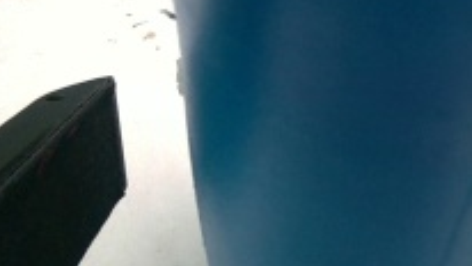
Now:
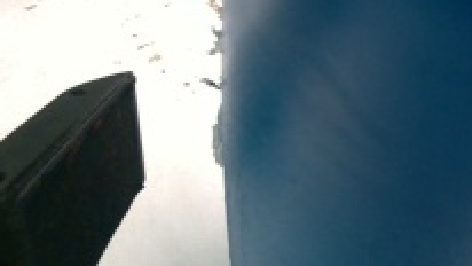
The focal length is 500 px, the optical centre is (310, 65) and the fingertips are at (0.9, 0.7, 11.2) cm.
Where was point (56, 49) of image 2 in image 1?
[51, 30]
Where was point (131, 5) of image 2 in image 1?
out of view
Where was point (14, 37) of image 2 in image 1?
[10, 20]
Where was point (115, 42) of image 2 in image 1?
[109, 22]
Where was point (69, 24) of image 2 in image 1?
[64, 6]
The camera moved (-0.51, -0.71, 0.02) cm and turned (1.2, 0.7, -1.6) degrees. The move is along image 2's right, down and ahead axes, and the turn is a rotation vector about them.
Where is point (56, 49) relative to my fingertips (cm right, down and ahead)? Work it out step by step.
Same point in image 1: (51, 30)
Lens distortion: small
Without the rotation = (51, 30) rotated by (-1.2, -0.7, 1.6) degrees = (45, 33)
Parallax in y = 33 - 49 = -16 px
Pixels from centre = 33 - 65 = -32 px
Depth = (focal length * move down - pixels from centre * move ahead) / parallax = (500 * (-0.71) - (-32) * 0.02) / (-16) = (-355 - (-0.64)) / (-16) = -354.36 / (-16) = 22.1 cm
Right of the camera = (x - centre x) * depth / focal length = (56 - 310) * 22.1 / 500 = -11.2 cm
Down from the camera = (y - centre y) * depth / focal length = (49 - 65) * 22.1 / 500 = -0.7 cm
Offset = (right, down, depth) - fingertips = (-11.2, -0.7, 22.1) - (0.9, 0.7, 11.2) = (-12.1, -1.4, 10.9) cm
Between the fingers? no
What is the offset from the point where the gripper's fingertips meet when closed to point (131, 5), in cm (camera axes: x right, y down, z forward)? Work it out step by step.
Same point in image 1: out of view, so can't triangulate
Depth ~ 24.6 cm
Right of the camera = (x - centre x) * depth / focal length = (131 - 310) * 24.6 / 500 = -8.8 cm
Down from the camera = (y - centre y) * depth / focal length = (5 - 65) * 24.6 / 500 = -3.0 cm
Offset = (right, down, depth) - fingertips = (-8.8, -3.0, 24.6) - (0.9, 0.7, 11.2) = (-9.7, -3.7, 13.4) cm
Between the fingers? no
